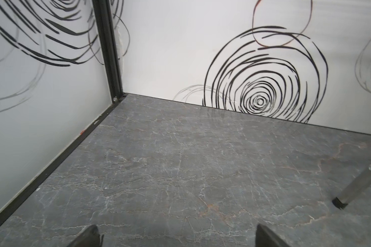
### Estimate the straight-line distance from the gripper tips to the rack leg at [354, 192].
0.297 m

